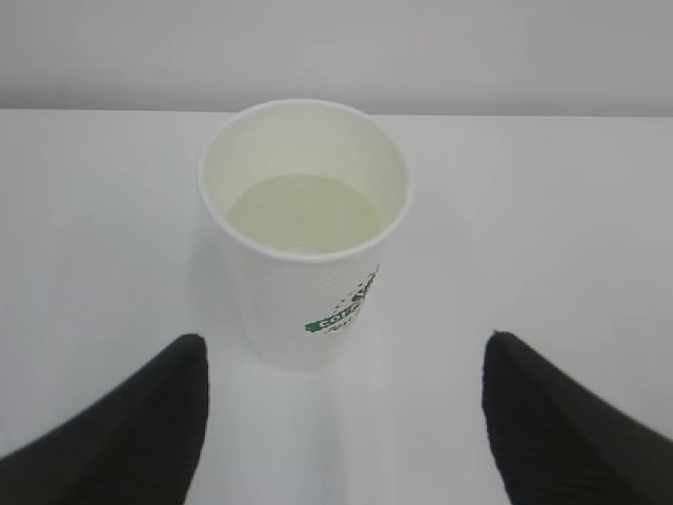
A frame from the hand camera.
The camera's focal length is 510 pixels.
[request] The spot at pixel (127, 480) closer than 1 inch to the lens?
[reply] No
[request] The spot at pixel (567, 452) closer than 4.6 inches to the lens?
[reply] Yes
[request] The spot at pixel (46, 476) closer than 2 inches to the lens?
[reply] No
[request] The spot at pixel (202, 390) closer than 7.9 inches to the lens?
[reply] Yes
[request] The spot at pixel (339, 97) closer than 30 inches to the lens?
[reply] Yes
[request] The spot at pixel (658, 455) closer than 1 inch to the lens?
[reply] No
[request] How far off is the spot at pixel (205, 225) from whoever took this picture? Spell it out.
[reply] Fifteen inches
[request] How far is the spot at pixel (202, 390) to the spot at pixel (339, 97)? Spell it out.
[reply] Fifteen inches
